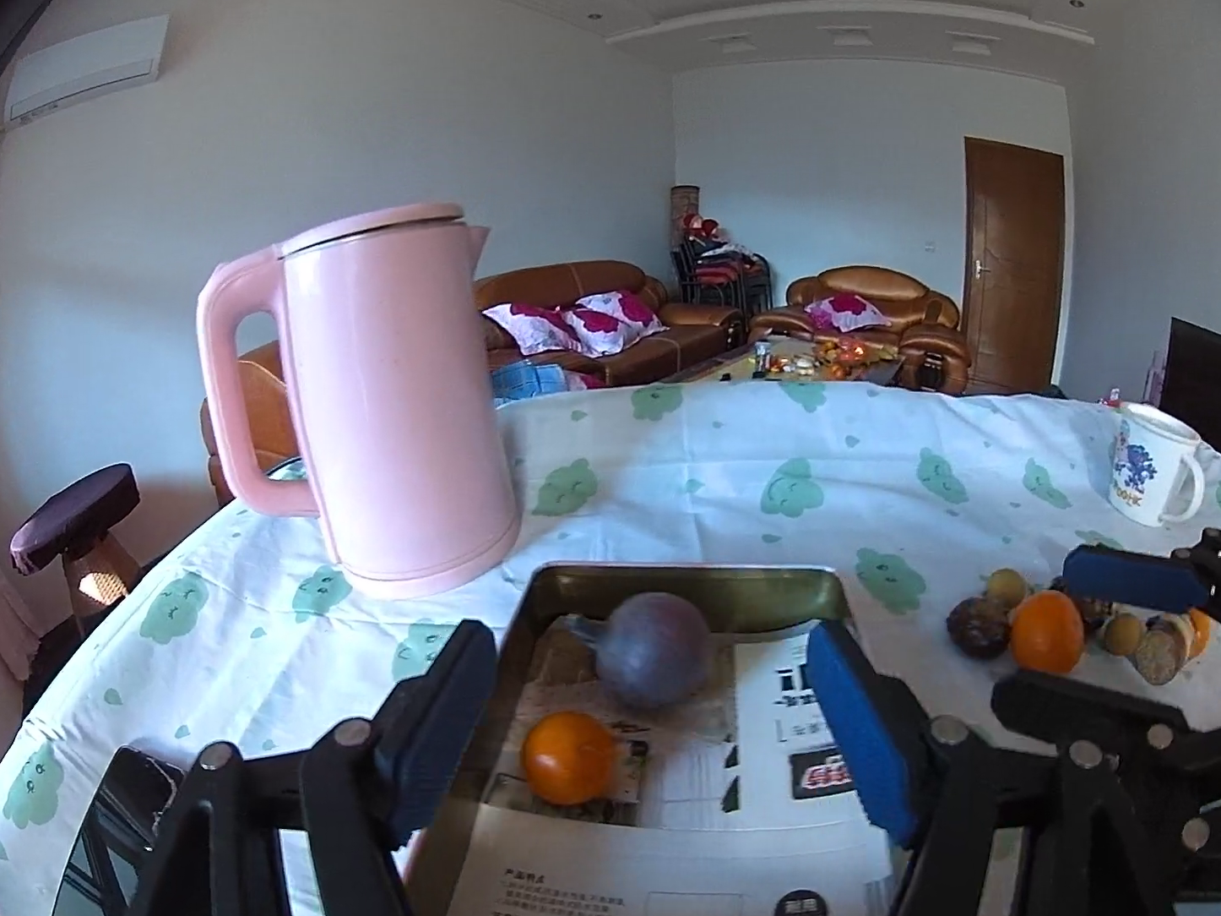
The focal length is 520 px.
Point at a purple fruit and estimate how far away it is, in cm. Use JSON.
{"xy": [656, 648], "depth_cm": 18.8}
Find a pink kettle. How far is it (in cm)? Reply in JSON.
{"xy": [394, 406], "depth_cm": 26.0}
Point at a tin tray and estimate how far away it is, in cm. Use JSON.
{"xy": [681, 579], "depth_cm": 24.3}
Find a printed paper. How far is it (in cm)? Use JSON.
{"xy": [664, 887], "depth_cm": 14.0}
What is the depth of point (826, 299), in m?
3.34
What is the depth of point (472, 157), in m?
2.40
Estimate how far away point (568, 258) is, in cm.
327.3
